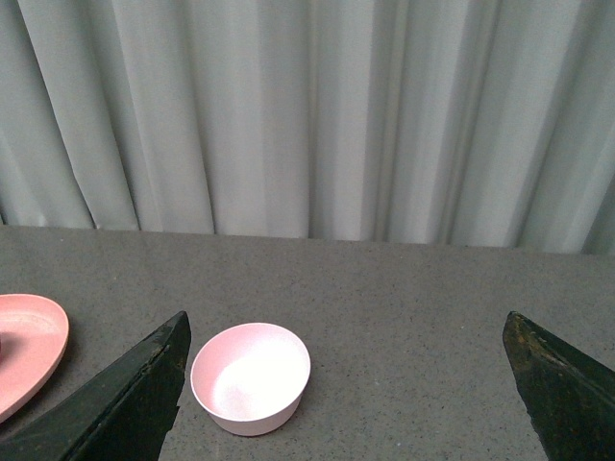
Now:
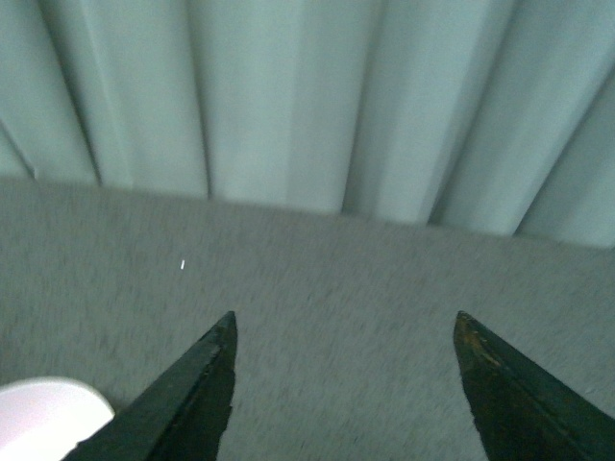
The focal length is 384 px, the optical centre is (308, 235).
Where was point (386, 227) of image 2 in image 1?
[343, 244]
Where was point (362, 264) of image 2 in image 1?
[324, 270]
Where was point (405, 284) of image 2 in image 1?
[354, 280]
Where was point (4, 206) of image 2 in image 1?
[74, 249]
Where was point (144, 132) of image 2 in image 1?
[170, 189]
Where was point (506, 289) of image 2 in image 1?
[428, 279]
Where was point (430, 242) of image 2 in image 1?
[376, 253]
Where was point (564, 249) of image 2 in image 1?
[478, 251]
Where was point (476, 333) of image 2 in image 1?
on the gripper
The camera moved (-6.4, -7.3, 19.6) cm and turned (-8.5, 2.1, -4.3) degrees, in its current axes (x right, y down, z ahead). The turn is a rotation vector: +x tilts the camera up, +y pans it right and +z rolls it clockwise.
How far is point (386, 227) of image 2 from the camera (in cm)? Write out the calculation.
Match in image 1: (343, 244)
Lens distortion: small
Corrected for the turn = (343, 244) rotated by (8.5, -2.1, 4.3) degrees = (330, 189)
Disparity in x = 330 - 386 = -56 px
Pixels from centre = 330 - 308 = 22 px
Depth = (focal length * move right - pixels from centre * move ahead) / disparity = (384 * (-6.4) - 22 * 19.6) / (-56) = (-2457.6 - 431.2) / (-56) = -2888.8 / (-56) = 51.6 cm
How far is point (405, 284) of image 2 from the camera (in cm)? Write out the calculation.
Match in image 1: (354, 280)
Lens distortion: small
Corrected for the turn = (354, 280) rotated by (8.5, -2.1, 4.3) degrees = (338, 226)
Disparity in x = 338 - 405 = -67 px
Pixels from centre = 338 - 308 = 30 px
Depth = (focal length * move right - pixels from centre * move ahead) / disparity = (384 * (-6.4) - 30 * 19.6) / (-67) = (-2457.6 - 588) / (-67) = -3045.6 / (-67) = 45.5 cm
